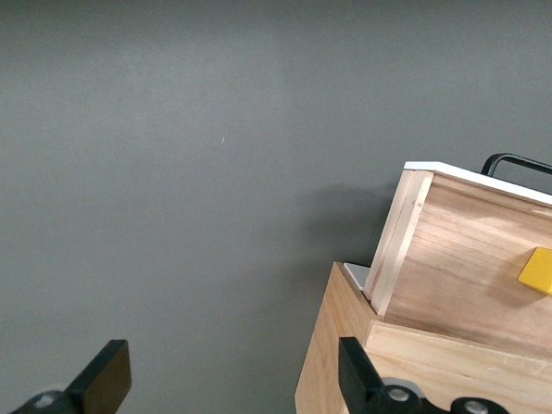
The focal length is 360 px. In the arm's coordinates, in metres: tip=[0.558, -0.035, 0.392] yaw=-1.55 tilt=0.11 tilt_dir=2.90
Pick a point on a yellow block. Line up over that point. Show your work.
Yellow block: at (536, 275)
Where the gripper would land: (258, 216)
Offset right in the image ≈ 0.338 m
Offset up in the image ≈ -0.057 m
Image right, in the arm's axes = (cos(yaw), sin(yaw)) = (cos(-1.55), sin(-1.55)) = (0.021, -1.000)
Image up, in the arm's axes = (-sin(yaw), cos(yaw)) = (1.000, 0.021)
Move = offset right × image right + offset up × image up = 0.338 × (0.021, -1.000) + (-0.057) × (1.000, 0.021) = (-0.050, -0.339) m
New position = tip + move = (0.558, -0.035) + (-0.050, -0.339) = (0.508, -0.374) m
Distance to move = √((-0.050)² + (-0.339)²) = 0.343 m
Lined up to begin with (within 0.02 m)? 0.343 ≥ 0.02, so no
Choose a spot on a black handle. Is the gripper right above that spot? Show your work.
Black handle: at (511, 157)
Where the gripper would land: (258, 216)
Offset right in the image ≈ 0.286 m
Offset up in the image ≈ 0.083 m
Image right, in the arm's axes = (cos(yaw), sin(yaw)) = (cos(-1.55), sin(-1.55)) = (0.021, -1.000)
Image up, in the arm's axes = (-sin(yaw), cos(yaw)) = (1.000, 0.021)
Move = offset right × image right + offset up × image up = 0.286 × (0.021, -1.000) + 0.083 × (1.000, 0.021) = (0.089, -0.284) m
New position = tip + move = (0.558, -0.035) + (0.089, -0.284) = (0.647, -0.319) m
Distance to move = √(0.089² + (-0.284)²) = 0.298 m
Lined up (within 0.02 m)? 0.298 ≥ 0.02, so no
